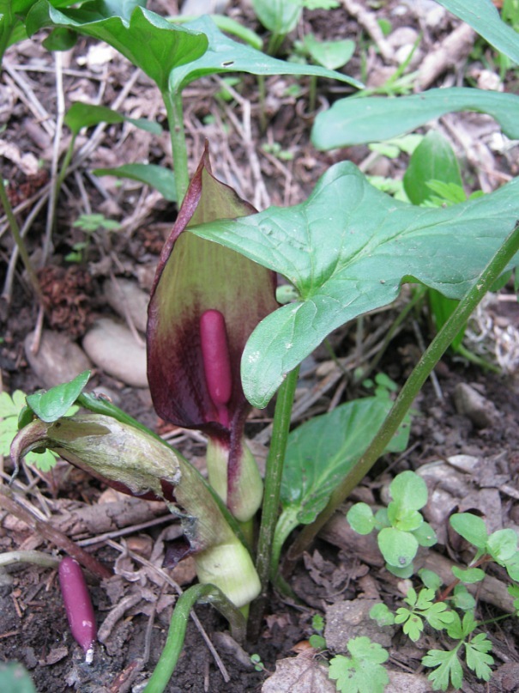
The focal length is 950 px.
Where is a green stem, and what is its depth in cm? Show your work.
Location: (274, 488)
Edge pixels: (256, 627), (294, 369)
Size in the image = √((294 - 256)² + (627 - 369)²) = 261 px
Real size ≈ 12.2 cm
Depth = focal length · real size / size in the image = 950 · 12.2 / 261 = 44.4 cm
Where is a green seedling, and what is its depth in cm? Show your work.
Location: (397, 523)
Edge pixels: (394, 574), (402, 471)
Size in the image = √((402 - 394)² + (574 - 471)²) = 103 px
Real size ≈ 4.8 cm
Depth = focal length · real size / size in the image = 950 · 4.8 / 103 = 44.3 cm
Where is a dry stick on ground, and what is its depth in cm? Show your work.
Location: (55, 155)
Edge pixels: (45, 264), (60, 52)
Size in the image = √((60 - 45)² + (264 - 52)²) = 213 px
Real size ≈ 14.3 cm
Depth = focal length · real size / size in the image = 950 · 14.3 / 213 = 63.8 cm
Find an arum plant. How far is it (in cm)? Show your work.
Location: (209, 338)
Edge pixels: (204, 153), (240, 521)
Size in the image = √((240 - 204)² + (521 - 153)²) = 370 px
Real size ≈ 18.1 cm
Depth = focal length · real size / size in the image = 950 · 18.1 / 370 = 46.5 cm
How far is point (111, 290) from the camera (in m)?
0.632
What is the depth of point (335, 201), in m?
0.448
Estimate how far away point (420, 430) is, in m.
0.564
